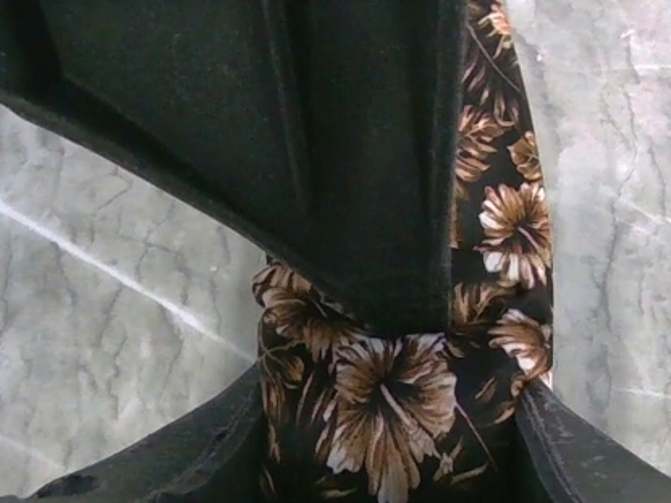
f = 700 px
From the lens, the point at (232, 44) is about 80 mm away.
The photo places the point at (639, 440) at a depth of 145 mm.
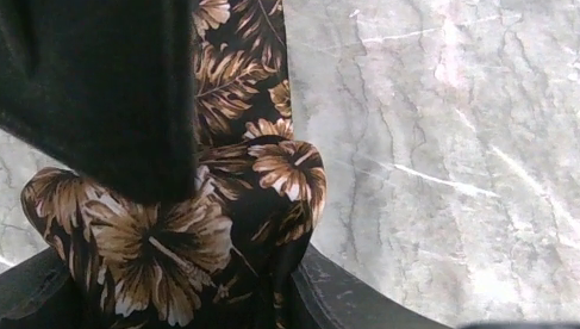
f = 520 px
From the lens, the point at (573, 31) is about 181 mm away.
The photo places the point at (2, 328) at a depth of 62 mm.
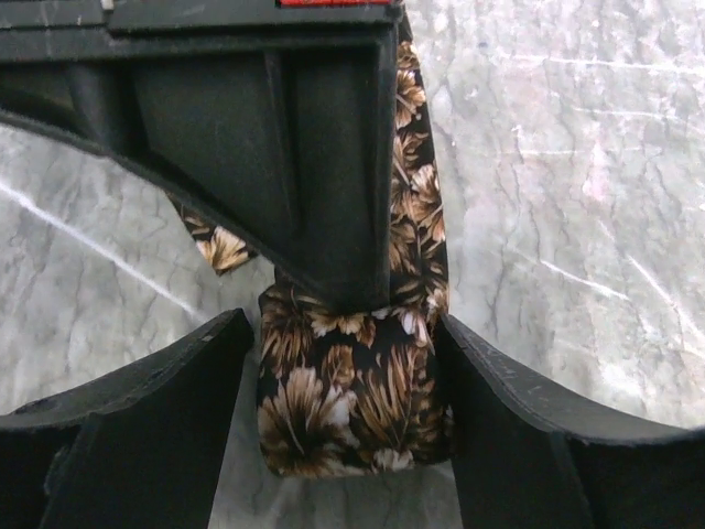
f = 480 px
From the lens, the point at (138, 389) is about 85 mm away.
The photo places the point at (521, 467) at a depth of 71 mm.
